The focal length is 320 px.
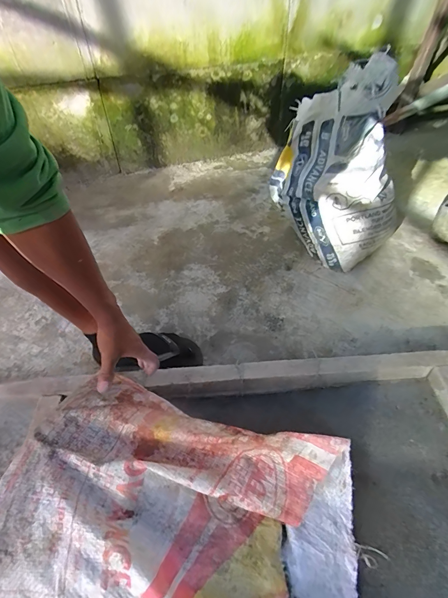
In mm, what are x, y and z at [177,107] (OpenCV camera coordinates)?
(-185, -759, 1270)

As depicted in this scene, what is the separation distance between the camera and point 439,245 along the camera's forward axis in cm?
102.9

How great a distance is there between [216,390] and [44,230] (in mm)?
464

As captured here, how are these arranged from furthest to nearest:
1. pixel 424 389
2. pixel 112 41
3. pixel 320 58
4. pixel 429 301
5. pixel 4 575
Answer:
pixel 320 58, pixel 112 41, pixel 429 301, pixel 424 389, pixel 4 575

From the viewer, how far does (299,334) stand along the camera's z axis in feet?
2.725

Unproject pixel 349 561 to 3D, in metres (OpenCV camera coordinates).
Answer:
(0.186, 0.391, 0.478)

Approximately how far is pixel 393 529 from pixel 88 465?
19.61 inches

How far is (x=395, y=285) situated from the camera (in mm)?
946

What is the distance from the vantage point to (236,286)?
943mm

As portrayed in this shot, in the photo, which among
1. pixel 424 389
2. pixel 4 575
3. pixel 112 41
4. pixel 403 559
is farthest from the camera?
pixel 112 41

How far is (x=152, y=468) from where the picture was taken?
0.450 m

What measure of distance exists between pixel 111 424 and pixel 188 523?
181mm

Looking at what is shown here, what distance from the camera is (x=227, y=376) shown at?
26.82 inches

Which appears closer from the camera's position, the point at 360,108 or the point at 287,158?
the point at 360,108

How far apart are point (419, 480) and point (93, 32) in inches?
58.97

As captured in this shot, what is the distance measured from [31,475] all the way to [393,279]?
977 millimetres

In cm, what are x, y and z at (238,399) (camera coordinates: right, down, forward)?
(3.2, 21.9, 70.1)

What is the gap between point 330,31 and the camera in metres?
1.170

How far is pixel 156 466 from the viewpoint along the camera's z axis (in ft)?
1.486

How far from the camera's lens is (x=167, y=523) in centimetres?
45.4

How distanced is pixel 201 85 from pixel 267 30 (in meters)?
0.309

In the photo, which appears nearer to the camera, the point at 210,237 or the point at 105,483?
the point at 105,483

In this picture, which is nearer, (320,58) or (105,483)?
(105,483)
